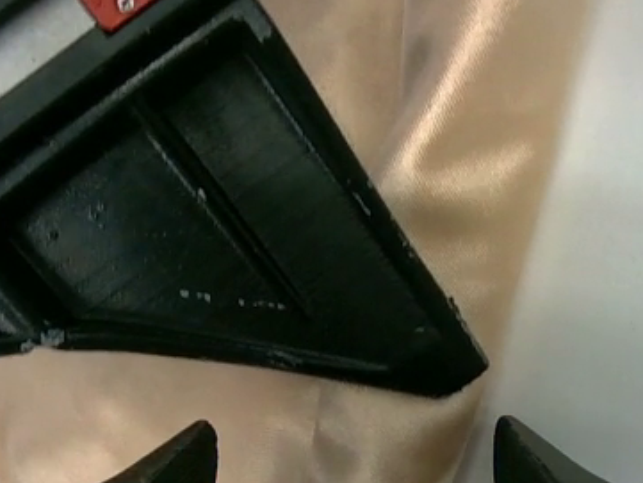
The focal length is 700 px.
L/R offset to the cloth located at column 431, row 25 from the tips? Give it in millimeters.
18 millimeters to the right
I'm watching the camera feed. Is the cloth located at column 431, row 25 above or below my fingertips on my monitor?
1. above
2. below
1
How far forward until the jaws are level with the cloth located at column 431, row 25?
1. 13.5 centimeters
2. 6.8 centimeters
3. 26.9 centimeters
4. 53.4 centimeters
2
